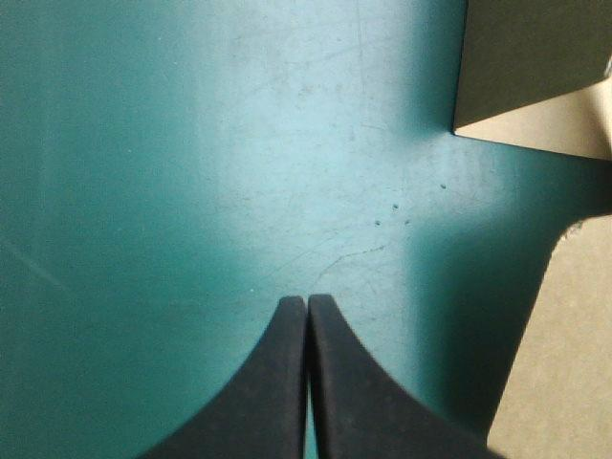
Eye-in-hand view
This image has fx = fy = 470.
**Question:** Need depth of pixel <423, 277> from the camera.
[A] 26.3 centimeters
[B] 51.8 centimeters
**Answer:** A

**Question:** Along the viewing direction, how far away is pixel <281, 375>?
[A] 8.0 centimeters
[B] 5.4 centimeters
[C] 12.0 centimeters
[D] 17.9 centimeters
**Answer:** A

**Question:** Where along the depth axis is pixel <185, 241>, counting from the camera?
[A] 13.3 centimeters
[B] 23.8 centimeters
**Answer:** B

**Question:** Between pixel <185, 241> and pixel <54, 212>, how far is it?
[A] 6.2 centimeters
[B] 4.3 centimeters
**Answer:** A

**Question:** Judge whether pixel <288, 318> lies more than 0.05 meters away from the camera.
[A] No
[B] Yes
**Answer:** B

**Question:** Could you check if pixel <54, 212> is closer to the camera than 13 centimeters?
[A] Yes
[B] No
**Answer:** B

